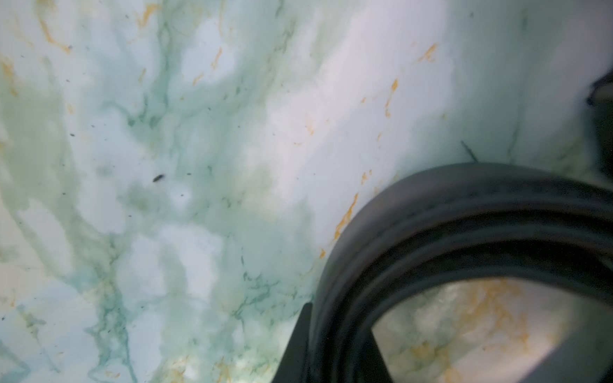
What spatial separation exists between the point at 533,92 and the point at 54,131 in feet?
0.548

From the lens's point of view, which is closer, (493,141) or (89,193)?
(493,141)

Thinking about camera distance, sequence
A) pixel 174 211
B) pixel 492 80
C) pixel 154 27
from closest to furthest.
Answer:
pixel 492 80, pixel 154 27, pixel 174 211

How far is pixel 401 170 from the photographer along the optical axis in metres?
0.071

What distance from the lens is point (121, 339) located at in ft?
0.455

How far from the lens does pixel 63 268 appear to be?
0.131 meters

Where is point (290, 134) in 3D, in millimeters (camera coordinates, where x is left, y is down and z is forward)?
(5, -18, 77)

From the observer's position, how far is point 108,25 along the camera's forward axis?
8.2cm

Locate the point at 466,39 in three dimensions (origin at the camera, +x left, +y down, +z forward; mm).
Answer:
(-42, -37, 56)

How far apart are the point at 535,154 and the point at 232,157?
0.094 meters

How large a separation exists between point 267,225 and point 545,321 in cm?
9.8

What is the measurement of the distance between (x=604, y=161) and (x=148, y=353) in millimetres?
202

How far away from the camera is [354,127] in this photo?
0.233 feet

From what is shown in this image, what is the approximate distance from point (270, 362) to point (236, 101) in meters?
0.109

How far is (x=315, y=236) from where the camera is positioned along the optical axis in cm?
8.7

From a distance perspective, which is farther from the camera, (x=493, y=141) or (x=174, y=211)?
(x=174, y=211)

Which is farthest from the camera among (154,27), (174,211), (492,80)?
(174,211)

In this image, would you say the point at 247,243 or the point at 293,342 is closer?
the point at 293,342

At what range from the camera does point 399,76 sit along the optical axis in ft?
0.207

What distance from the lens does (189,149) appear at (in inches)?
3.51

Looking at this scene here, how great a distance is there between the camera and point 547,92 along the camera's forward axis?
5.5 cm

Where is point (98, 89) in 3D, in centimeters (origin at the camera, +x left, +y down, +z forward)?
(7.5, -3.5, 9.1)

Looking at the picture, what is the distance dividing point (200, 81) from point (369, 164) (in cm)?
6.1
